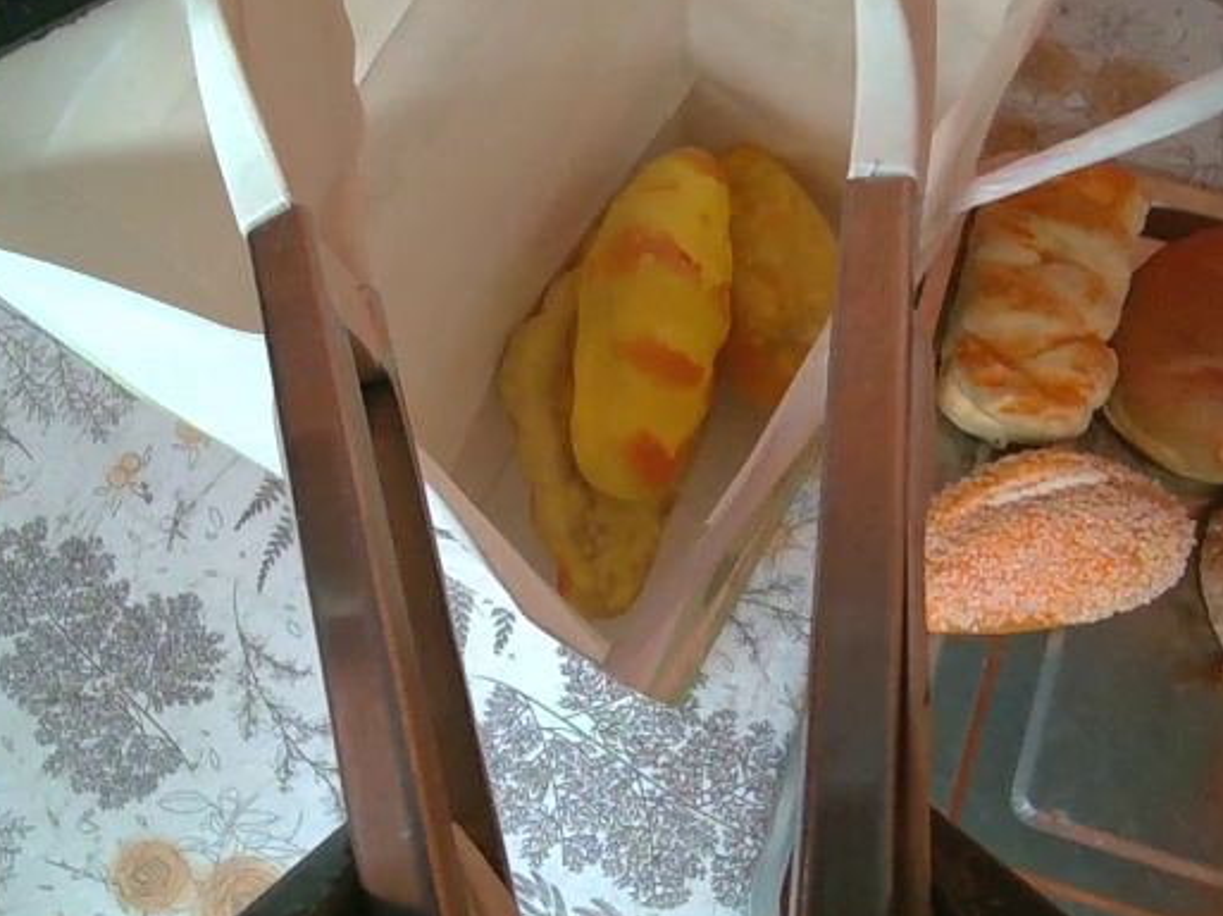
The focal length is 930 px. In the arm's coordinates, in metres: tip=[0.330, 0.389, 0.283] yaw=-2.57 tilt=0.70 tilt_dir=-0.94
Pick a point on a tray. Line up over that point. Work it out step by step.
Tray: at (1176, 807)
Going straight down, the gripper lands at: (671, 769)
Gap right in the picture ≈ 0.189 m
Gap up in the picture ≈ -0.016 m
Picture right, in the arm's axes = (cos(yaw), sin(yaw)) = (cos(-2.57), sin(-2.57)) = (-0.841, -0.541)
Picture up, in the arm's axes = (-sin(yaw), cos(yaw)) = (0.541, -0.841)
Move = gap right × picture right + gap up × picture up = 0.189 × (-0.841, -0.541) + (-0.016) × (0.541, -0.841) = (-0.168, -0.089) m
Goal = tip + move = (0.330, 0.389) + (-0.168, -0.089) = (0.162, 0.300) m
Distance to move = √((-0.168)² + (-0.089)²) = 0.190 m
Lined up before moving (within 0.02 m)? 0.190 ≥ 0.02, so no
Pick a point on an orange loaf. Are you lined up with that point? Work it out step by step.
Orange loaf: at (1054, 537)
Going straight down, the gripper lands at: (671, 769)
Gap right in the picture ≈ 0.133 m
Gap up in the picture ≈ 0.076 m
Picture right, in the arm's axes = (cos(yaw), sin(yaw)) = (cos(-2.57), sin(-2.57)) = (-0.841, -0.541)
Picture up, in the arm's axes = (-sin(yaw), cos(yaw)) = (0.541, -0.841)
Move = gap right × picture right + gap up × picture up = 0.133 × (-0.841, -0.541) + 0.076 × (0.541, -0.841) = (-0.071, -0.136) m
Goal = tip + move = (0.330, 0.389) + (-0.071, -0.136) = (0.259, 0.253) m
Distance to move = √((-0.071)² + (-0.136)²) = 0.153 m
Lined up (within 0.02 m)? 0.153 ≥ 0.02, so no
